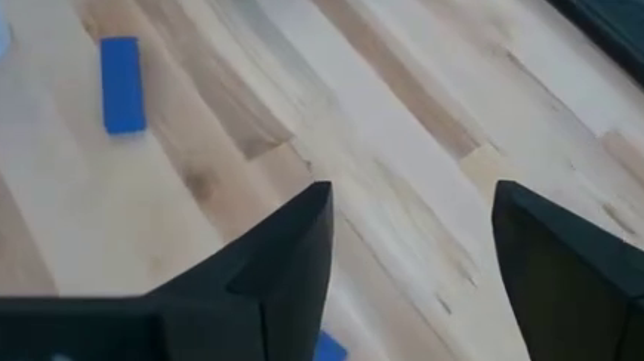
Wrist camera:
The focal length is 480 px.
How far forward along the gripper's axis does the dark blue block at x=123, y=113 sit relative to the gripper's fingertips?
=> approx. 206 millimetres
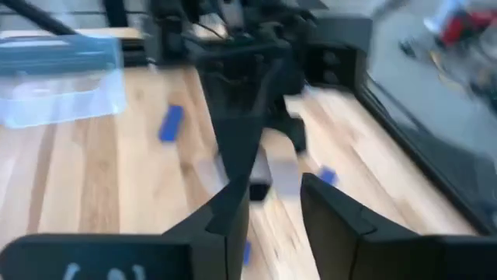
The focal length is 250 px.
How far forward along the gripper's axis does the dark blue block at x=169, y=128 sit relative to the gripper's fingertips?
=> approx. 310 millimetres
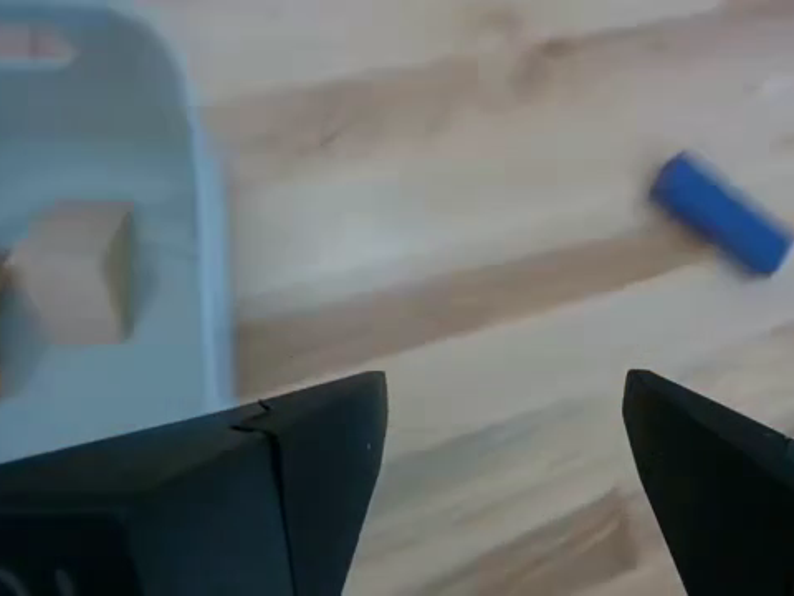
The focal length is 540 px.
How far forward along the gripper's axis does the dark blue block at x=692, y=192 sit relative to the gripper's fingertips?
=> approx. 174 millimetres
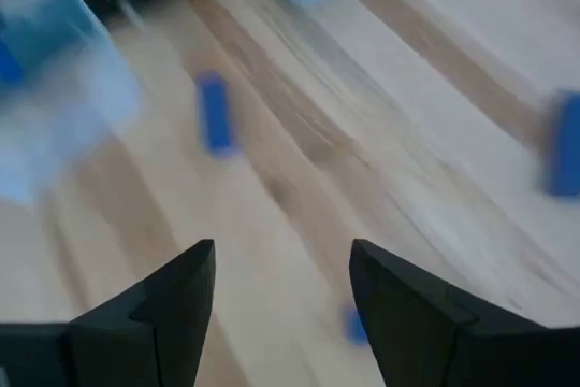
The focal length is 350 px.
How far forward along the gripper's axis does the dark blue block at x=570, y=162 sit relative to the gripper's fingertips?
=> approx. 131 millimetres
